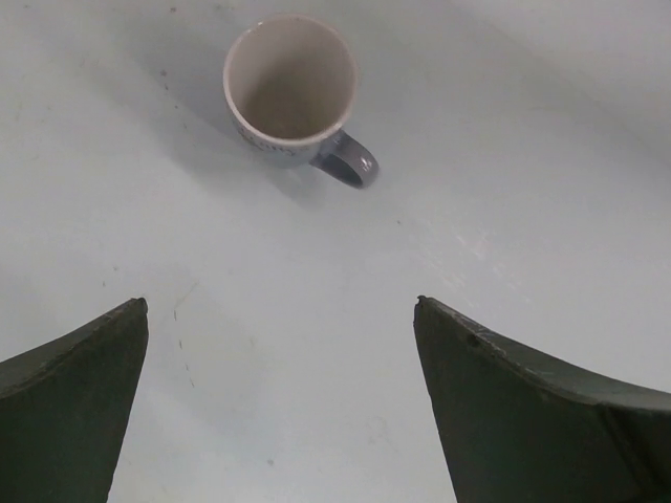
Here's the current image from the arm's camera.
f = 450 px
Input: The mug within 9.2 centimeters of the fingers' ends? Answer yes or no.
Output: No
